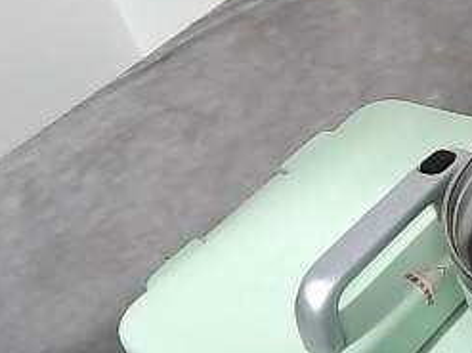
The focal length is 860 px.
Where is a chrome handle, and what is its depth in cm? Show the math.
Pixel: (320, 292)
Opposite edges: (303, 344), (412, 171)
Apparent size = sqrt((412 - 303)^2 + (344 - 171)^2) = 204 px
Real size: about 10.9 cm
Distance = focal length * real size / apparent size = 860 * 10.9 / 204 = 46.0 cm
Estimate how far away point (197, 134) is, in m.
0.834
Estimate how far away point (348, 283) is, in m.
0.432
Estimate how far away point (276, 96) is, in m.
0.842
